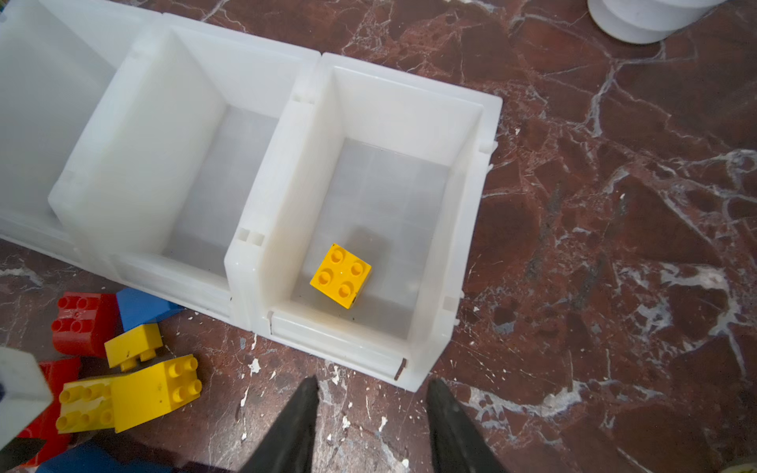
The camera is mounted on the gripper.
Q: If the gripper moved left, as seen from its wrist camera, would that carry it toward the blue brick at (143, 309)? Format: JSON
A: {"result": "yes"}
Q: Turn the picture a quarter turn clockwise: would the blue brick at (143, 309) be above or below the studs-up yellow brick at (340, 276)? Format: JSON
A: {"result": "above"}
